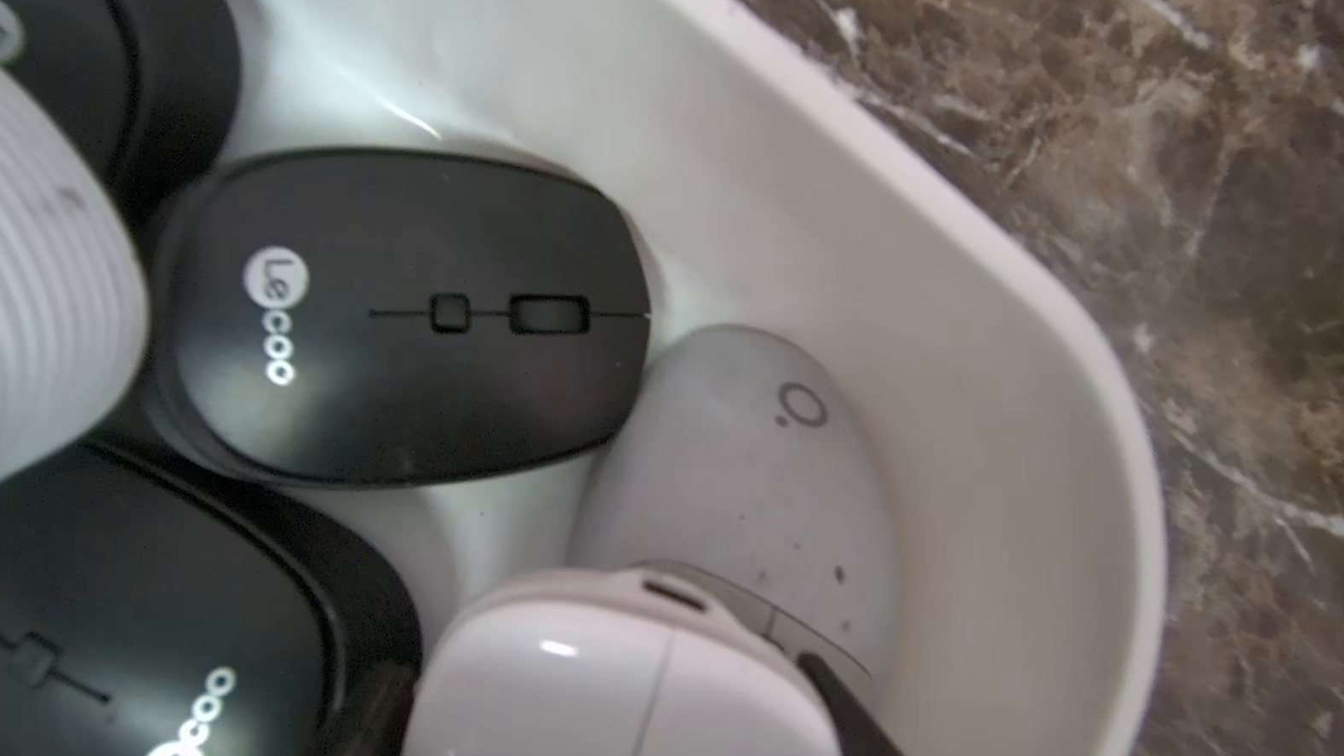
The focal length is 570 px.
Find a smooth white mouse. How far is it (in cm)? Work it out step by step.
Pixel: (617, 740)
Opposite edges: (409, 722), (834, 722)
Span in the image = 834 - 409 = 425 px
Real span: about 5.0 cm
Distance = focal length * real span / span in the image = 570 * 5.0 / 425 = 6.7 cm
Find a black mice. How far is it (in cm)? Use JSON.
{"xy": [396, 317], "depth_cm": 9.9}
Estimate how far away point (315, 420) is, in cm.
9.6
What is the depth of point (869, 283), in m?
0.097
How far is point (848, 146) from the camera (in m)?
0.077
